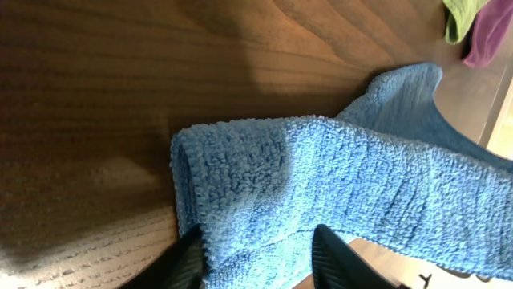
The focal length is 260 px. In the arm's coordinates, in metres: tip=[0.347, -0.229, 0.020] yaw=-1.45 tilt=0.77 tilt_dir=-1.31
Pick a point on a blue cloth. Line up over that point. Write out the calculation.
Blue cloth: pixel (374, 172)
Spot straight below the gripper: (246, 230)
Gap right in the picture ≈ 0.072 m
Gap up in the picture ≈ 0.006 m
Picture right, in the arm's axes = (cos(yaw), sin(yaw)) = (cos(-1.45), sin(-1.45)) = (0.121, -0.993)
Picture up, in the arm's axes = (-sin(yaw), cos(yaw)) = (0.993, 0.121)
Move = gap right * picture right + gap up * picture up = 0.072 * (0.121, -0.993) + 0.006 * (0.993, 0.121) = (0.015, -0.071) m
New position = tip + move = (0.347, -0.229) + (0.015, -0.071) = (0.362, -0.300) m
Length of the move = sqrt(0.015^2 + (-0.071)^2) = 0.073 m
Lined up before the move (within 0.02 m)? 0.073 >= 0.02, so no
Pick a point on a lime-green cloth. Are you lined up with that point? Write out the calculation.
Lime-green cloth: pixel (454, 31)
Spot straight below the gripper: (246, 230)
Gap right in the picture ≈ 0.287 m
Gap up in the picture ≈ 0.083 m
Picture right, in the arm's axes = (cos(yaw), sin(yaw)) = (cos(-1.45), sin(-1.45)) = (0.121, -0.993)
Picture up, in the arm's axes = (-sin(yaw), cos(yaw)) = (0.993, 0.121)
Move = gap right * picture right + gap up * picture up = 0.287 * (0.121, -0.993) + 0.083 * (0.993, 0.121) = (0.117, -0.275) m
New position = tip + move = (0.347, -0.229) + (0.117, -0.275) = (0.464, -0.504) m
Length of the move = sqrt(0.117^2 + (-0.275)^2) = 0.299 m
Lined up (within 0.02 m)? 0.299 >= 0.02, so no
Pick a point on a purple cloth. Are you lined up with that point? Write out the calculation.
Purple cloth: pixel (494, 15)
Spot straight below the gripper: (246, 230)
Gap right in the picture ≈ 0.415 m
Gap up in the picture ≈ 0.107 m
Picture right, in the arm's axes = (cos(yaw), sin(yaw)) = (cos(-1.45), sin(-1.45)) = (0.121, -0.993)
Picture up, in the arm's axes = (-sin(yaw), cos(yaw)) = (0.993, 0.121)
Move = gap right * picture right + gap up * picture up = 0.415 * (0.121, -0.993) + 0.107 * (0.993, 0.121) = (0.156, -0.399) m
New position = tip + move = (0.347, -0.229) + (0.156, -0.399) = (0.503, -0.628) m
Length of the move = sqrt(0.156^2 + (-0.399)^2) = 0.428 m
Lined up (within 0.02 m)? 0.428 >= 0.02, so no
